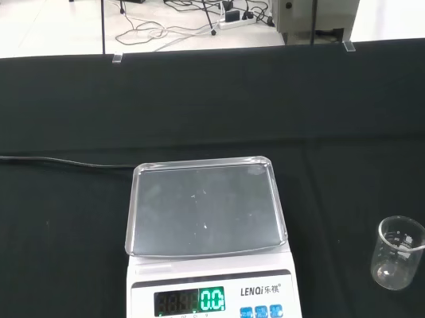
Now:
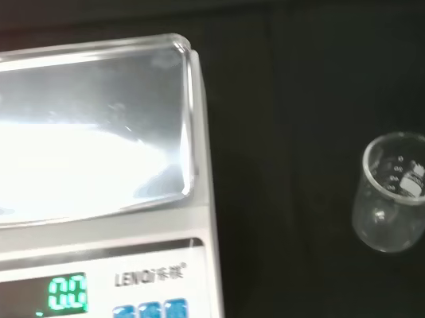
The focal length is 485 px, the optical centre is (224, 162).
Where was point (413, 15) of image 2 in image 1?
[398, 151]
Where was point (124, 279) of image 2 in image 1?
[246, 291]
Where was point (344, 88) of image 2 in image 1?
[358, 193]
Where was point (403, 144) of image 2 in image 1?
[400, 223]
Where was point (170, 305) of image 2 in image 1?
[273, 308]
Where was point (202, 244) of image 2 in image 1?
[289, 273]
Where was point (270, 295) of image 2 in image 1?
[324, 312]
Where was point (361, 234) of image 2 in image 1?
[377, 278]
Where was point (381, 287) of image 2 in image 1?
[390, 309]
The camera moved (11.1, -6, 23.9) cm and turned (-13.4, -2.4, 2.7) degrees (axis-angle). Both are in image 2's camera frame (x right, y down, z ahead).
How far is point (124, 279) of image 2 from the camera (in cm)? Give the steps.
In image 1: (246, 291)
Lens distortion: small
Corrected for the turn = (246, 291) rotated by (13.4, 2.4, -2.7) degrees = (269, 173)
Disparity in x = 269 - 124 = 145 px
Pixels from centre = 269 - 224 = 45 px
Depth = (focal length * move right - pixels from centre * move ahead) / disparity = (485 * 11.1 - 45 * 23.9) / 145 = (5383.5 - 1075.5) / 145 = 4308 / 145 = 29.7 cm
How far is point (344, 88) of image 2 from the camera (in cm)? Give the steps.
In image 1: (358, 193)
Lens distortion: small
Corrected for the turn = (358, 193) rotated by (13.4, 2.4, -2.7) degrees = (381, 71)
Disparity in x = 381 - 344 = 37 px
Pixels from centre = 381 - 224 = 157 px
Depth = (focal length * move right - pixels from centre * move ahead) / disparity = (485 * 11.1 - 157 * 23.9) / 37 = (5383.5 - 3752.3) / 37 = 1631.2 / 37 = 44.1 cm
